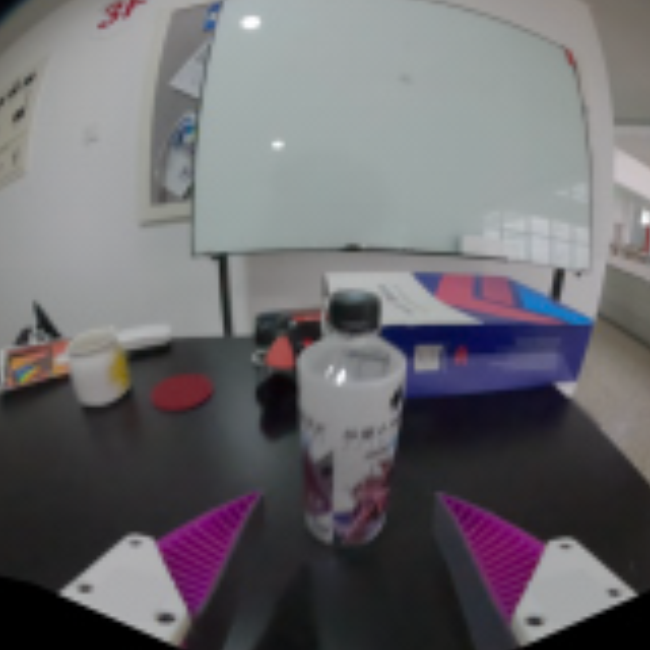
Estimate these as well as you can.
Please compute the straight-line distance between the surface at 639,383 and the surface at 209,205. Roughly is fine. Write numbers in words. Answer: Three hundred thirty-seven centimetres
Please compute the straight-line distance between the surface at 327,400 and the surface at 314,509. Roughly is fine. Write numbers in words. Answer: Ten centimetres
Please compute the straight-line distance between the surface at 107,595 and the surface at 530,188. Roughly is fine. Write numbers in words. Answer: One hundred fifteen centimetres
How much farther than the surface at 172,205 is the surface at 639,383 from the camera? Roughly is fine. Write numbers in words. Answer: Ninety-two centimetres
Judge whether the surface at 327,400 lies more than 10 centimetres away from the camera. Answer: Yes
